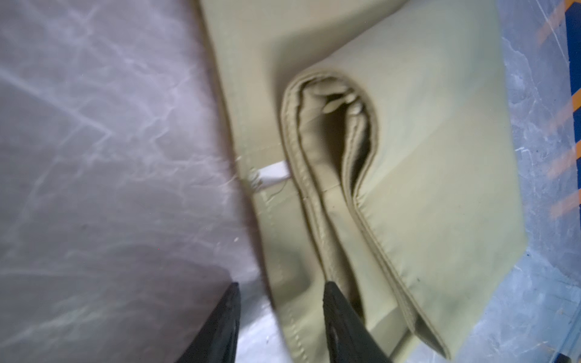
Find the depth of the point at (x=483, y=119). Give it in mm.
147 millimeters
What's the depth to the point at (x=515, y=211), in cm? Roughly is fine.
16 centimeters
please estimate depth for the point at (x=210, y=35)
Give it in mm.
86 millimeters
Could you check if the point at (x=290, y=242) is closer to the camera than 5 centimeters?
no
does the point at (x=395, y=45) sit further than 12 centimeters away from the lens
no
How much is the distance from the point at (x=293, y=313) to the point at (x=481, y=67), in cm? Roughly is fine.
18 centimeters
